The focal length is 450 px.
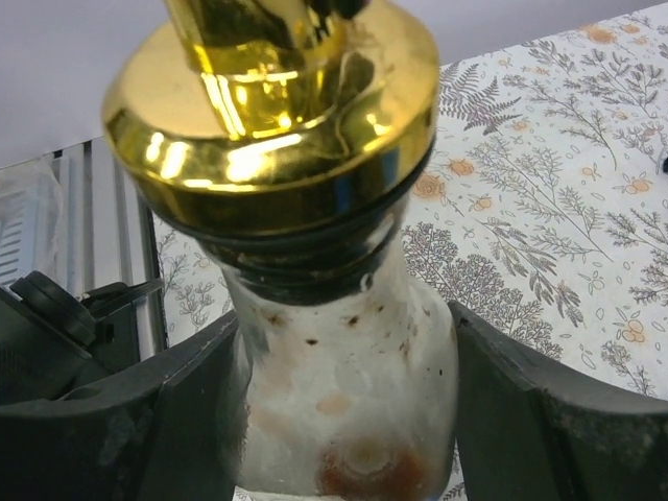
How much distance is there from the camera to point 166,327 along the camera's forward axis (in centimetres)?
33.5

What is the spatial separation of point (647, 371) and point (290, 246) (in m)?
0.30

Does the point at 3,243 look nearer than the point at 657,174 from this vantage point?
No

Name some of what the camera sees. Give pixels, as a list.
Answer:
- clear gold-topped bottle (343, 355)

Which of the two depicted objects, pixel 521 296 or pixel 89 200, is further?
pixel 89 200

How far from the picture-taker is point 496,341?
10.2cm

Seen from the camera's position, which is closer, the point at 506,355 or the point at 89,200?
the point at 506,355

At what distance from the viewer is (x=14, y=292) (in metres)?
0.20

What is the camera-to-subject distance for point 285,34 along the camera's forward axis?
0.06 m

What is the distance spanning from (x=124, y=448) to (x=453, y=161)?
382 millimetres

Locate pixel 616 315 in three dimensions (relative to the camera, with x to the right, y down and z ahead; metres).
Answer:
(0.193, 0.045, 0.299)

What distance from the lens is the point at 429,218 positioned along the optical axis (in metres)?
0.37

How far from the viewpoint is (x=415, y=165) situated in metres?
0.07

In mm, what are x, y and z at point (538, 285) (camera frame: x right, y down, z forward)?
(148, 25, 319)

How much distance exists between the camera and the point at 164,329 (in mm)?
335

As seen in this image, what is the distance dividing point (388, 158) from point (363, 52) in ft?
0.05

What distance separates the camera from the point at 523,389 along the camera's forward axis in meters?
0.08

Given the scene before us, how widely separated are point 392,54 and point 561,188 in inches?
14.08
